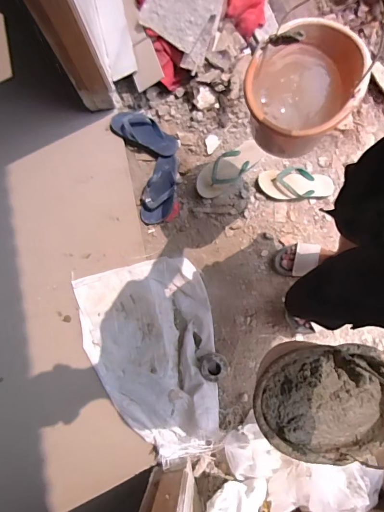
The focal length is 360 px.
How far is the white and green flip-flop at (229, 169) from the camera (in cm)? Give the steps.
Edges: (197, 192), (258, 146)
Real size ≈ 26.7 cm
Size in pixels = sqrt((258 - 197)^2 + (192 - 146)^2) = 76 px
Distance from the camera = focal length * real size / size in pixels = 360 * 26.7 / 76 = 126.5 cm
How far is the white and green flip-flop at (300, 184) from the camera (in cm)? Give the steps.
Edges: (258, 186), (332, 180)
Real size ≈ 26.0 cm
Size in pixels = sqrt((332 - 258)^2 + (186 - 180)^2) = 74 px
Distance from the camera = focal length * real size / size in pixels = 360 * 26.0 / 74 = 126.5 cm
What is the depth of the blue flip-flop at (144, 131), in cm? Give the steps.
Edges: (113, 116), (178, 148)
Real size ≈ 26.0 cm
Size in pixels = sqrt((178 - 113)^2 + (148 - 116)^2) = 72 px
Distance from the camera = focal length * real size / size in pixels = 360 * 26.0 / 72 = 130.0 cm
